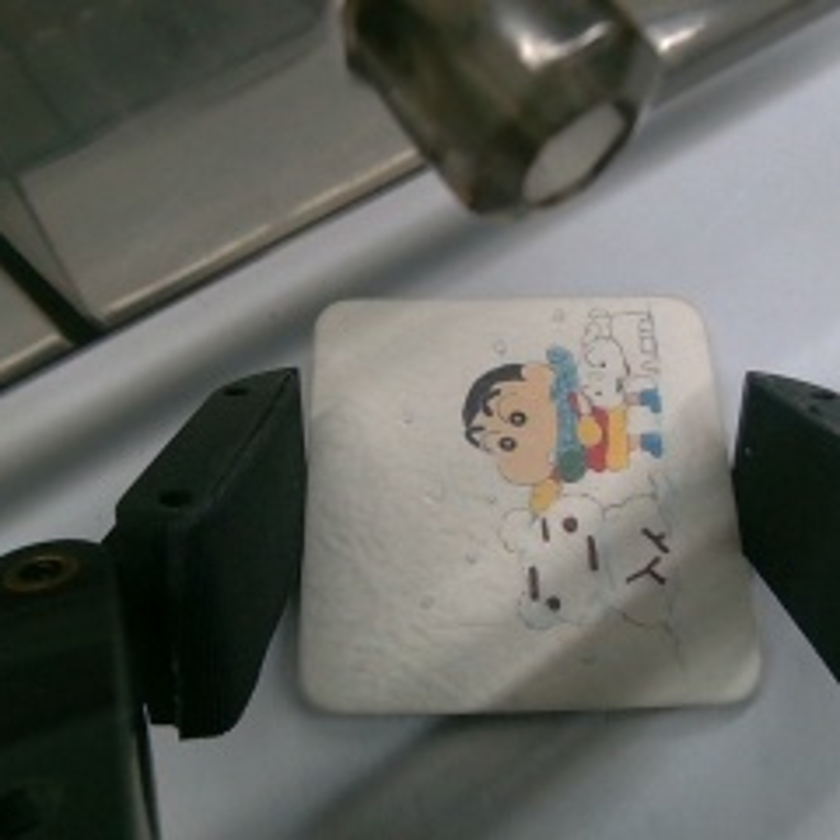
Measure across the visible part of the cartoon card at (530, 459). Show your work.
Real size ≈ 5.5 cm
Endpoints: (530, 299), (530, 708)
Size in the image = 708 - 299 = 409 px
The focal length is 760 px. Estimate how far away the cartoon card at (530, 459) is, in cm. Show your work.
Depth = focal length * real size / size in the image = 760 * 5.5 / 409 = 10.2 cm
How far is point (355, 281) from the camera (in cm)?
12.0
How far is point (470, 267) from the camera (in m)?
0.121
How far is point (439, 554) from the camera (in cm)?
10.1
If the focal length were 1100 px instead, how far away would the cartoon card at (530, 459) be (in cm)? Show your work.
Depth = focal length * real size / size in the image = 1100 * 5.5 / 409 = 14.8 cm
